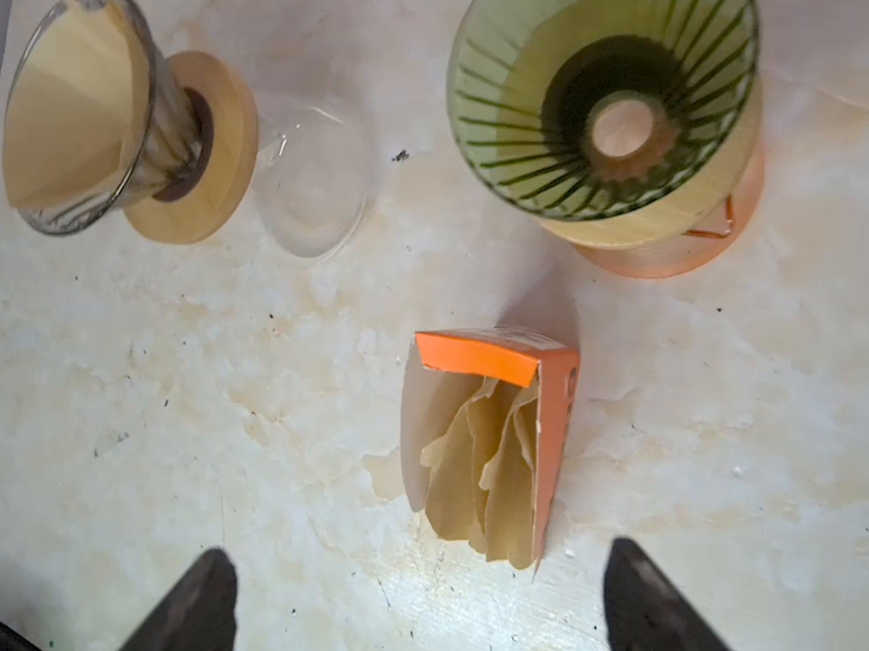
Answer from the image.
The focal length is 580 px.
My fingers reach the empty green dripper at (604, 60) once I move eight centimetres right, five centimetres up and seventeen centimetres forward.
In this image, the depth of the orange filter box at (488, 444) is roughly twenty-four centimetres.
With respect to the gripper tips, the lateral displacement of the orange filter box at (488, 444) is three centimetres right.
